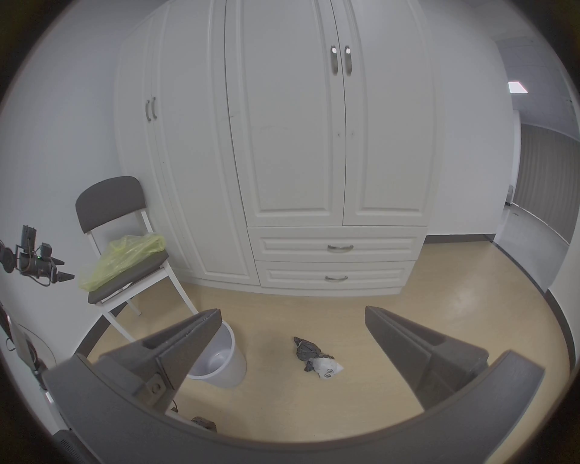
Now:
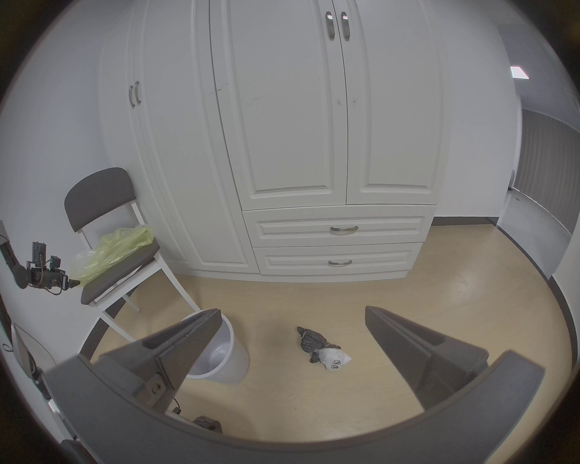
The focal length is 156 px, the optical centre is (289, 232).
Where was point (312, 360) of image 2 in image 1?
[306, 368]
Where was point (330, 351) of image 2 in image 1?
[324, 361]
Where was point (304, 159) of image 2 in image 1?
[306, 183]
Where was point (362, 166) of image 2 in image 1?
[358, 191]
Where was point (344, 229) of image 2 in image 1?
[341, 247]
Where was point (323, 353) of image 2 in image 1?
[317, 362]
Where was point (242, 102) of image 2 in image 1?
[252, 129]
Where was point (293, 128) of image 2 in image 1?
[297, 156]
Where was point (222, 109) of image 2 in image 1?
[233, 134]
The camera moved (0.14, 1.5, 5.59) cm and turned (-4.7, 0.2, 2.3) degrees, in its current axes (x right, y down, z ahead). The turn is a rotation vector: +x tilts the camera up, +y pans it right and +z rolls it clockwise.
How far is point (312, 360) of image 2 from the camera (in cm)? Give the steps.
Same point in image 1: (306, 368)
Lens distortion: too large to triangulate
Depth by eye ≈ 48.2 cm
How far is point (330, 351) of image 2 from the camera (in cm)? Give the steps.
Same point in image 1: (324, 361)
Lens distortion: too large to triangulate
Depth by eye ≈ 45.1 cm
